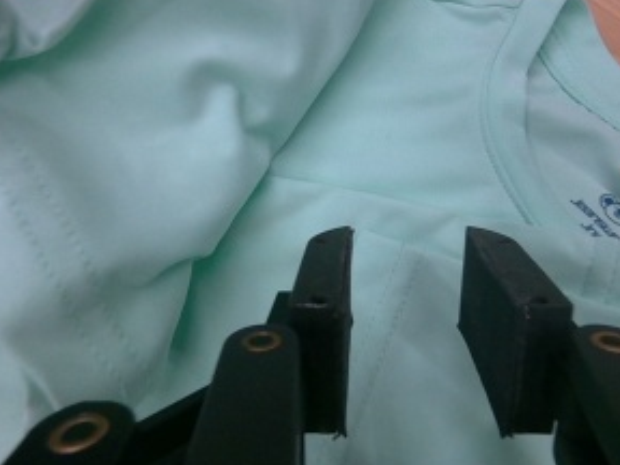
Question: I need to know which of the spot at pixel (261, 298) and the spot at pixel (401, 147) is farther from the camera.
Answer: the spot at pixel (401, 147)

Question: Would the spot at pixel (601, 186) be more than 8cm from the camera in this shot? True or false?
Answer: true

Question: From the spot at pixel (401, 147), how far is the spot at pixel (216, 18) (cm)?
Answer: 6cm

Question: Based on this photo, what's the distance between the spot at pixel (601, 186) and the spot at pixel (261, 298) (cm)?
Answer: 11cm

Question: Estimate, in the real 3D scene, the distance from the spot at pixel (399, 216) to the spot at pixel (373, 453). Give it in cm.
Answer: 7cm

